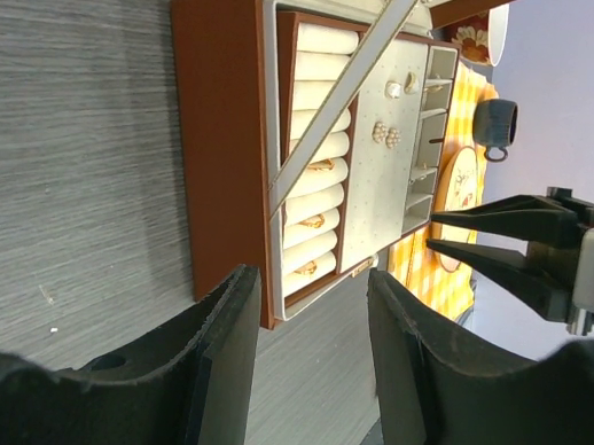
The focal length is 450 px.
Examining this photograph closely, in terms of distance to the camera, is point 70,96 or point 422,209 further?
point 422,209

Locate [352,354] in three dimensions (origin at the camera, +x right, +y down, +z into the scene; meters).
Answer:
(0.061, 0.145, 0.491)

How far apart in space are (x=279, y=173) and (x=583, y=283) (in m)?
0.16

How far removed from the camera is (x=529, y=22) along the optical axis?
2.682ft

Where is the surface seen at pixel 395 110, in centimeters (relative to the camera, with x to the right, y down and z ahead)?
(6.8, -7.7, 30.8)

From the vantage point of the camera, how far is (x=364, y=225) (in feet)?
1.01

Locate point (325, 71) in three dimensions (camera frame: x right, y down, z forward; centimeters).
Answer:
(1.5, -8.2, 24.2)

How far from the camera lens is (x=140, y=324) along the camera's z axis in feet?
0.81

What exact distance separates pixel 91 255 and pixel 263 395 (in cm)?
19.8

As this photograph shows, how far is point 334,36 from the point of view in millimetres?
241

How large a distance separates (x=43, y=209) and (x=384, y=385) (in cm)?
16.2

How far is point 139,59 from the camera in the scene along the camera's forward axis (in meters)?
0.22

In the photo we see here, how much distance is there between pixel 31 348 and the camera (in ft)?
0.66

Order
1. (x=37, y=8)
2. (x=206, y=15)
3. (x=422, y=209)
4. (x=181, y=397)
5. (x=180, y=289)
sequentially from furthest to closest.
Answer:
(x=422, y=209) > (x=180, y=289) > (x=206, y=15) > (x=37, y=8) > (x=181, y=397)

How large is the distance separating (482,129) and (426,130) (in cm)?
46.0

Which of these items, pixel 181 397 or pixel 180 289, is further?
pixel 180 289

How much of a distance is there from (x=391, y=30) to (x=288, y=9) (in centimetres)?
6.3

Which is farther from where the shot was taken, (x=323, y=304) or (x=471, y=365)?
(x=323, y=304)

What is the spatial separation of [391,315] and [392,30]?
0.394 feet

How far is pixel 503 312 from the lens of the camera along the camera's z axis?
992 mm

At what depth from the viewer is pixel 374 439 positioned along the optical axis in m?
0.59

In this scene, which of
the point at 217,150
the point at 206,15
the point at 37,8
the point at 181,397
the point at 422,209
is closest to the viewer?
the point at 181,397

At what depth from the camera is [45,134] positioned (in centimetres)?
19.1
